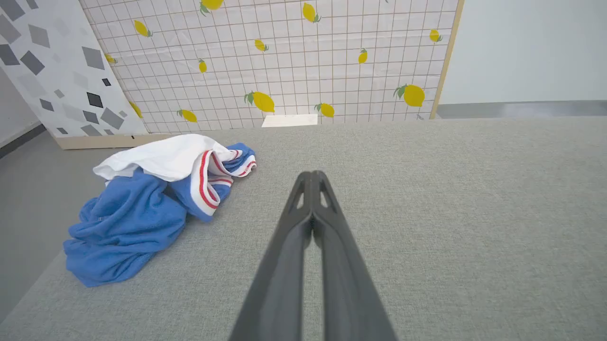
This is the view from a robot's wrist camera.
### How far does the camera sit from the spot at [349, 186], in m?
0.286 meters.

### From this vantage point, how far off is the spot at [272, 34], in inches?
30.3 inches.

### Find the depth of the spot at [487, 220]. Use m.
0.232 meters.

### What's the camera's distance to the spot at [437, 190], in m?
0.270 meters.

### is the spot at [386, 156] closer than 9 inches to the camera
No.

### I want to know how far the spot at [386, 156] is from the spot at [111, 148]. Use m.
1.327 meters.

